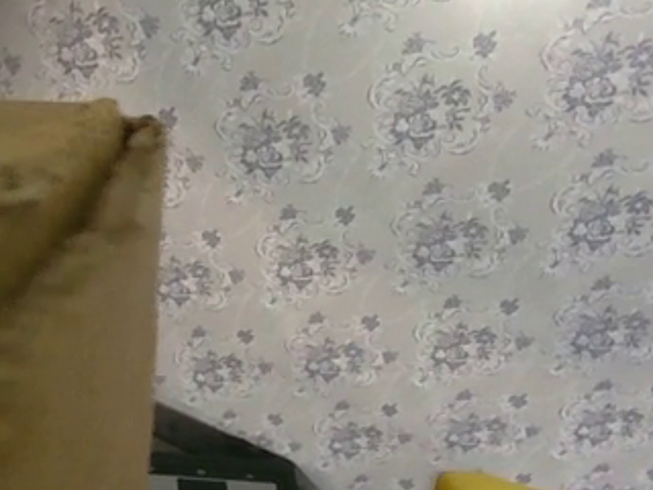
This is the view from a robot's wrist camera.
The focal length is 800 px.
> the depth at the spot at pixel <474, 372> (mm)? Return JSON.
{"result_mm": 536}
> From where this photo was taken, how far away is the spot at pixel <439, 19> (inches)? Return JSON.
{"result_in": 15.1}
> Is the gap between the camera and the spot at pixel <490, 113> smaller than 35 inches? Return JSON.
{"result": true}
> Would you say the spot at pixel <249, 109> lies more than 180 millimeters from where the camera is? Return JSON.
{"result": true}
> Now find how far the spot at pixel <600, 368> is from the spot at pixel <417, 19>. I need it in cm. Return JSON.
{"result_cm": 26.1}
